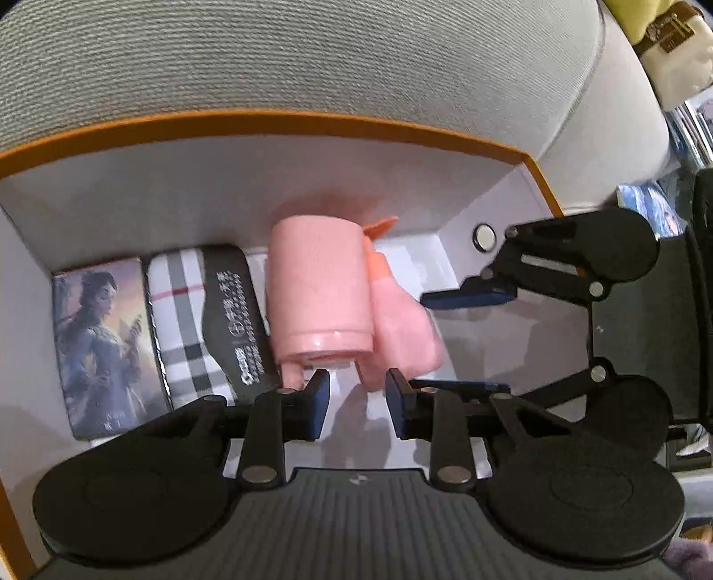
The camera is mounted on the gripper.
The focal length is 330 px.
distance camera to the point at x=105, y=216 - 120 mm
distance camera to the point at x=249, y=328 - 165 mm
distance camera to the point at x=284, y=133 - 123 mm
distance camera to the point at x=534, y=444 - 63 mm
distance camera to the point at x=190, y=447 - 64 mm
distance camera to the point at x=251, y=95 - 127 mm
